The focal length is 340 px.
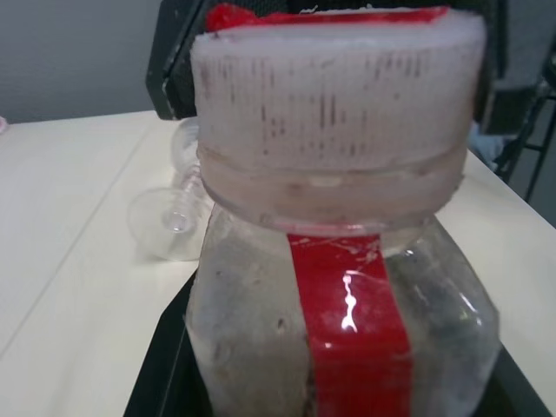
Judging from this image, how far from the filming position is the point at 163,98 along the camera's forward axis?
0.061m

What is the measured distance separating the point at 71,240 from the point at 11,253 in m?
0.053

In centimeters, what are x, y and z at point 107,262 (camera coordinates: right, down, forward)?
(-14.0, 4.4, 27.8)

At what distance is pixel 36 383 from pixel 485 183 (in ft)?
1.238

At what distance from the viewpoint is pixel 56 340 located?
8.80 inches

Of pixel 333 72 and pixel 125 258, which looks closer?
pixel 333 72

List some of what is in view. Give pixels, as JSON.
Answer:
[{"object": "clear wine glass", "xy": [169, 214]}]

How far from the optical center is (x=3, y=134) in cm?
56.3

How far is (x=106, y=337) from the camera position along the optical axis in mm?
221

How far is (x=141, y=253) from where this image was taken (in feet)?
0.926

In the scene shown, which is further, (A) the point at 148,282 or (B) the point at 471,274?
(A) the point at 148,282

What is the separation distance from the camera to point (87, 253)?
290 mm

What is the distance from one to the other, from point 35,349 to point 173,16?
246 millimetres

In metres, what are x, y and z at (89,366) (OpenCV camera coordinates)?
(-0.115, 0.096, 0.206)

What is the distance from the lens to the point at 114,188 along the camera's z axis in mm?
373

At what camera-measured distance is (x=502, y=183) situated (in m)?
0.314

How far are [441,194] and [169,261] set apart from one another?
0.245m

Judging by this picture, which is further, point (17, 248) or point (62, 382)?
point (17, 248)
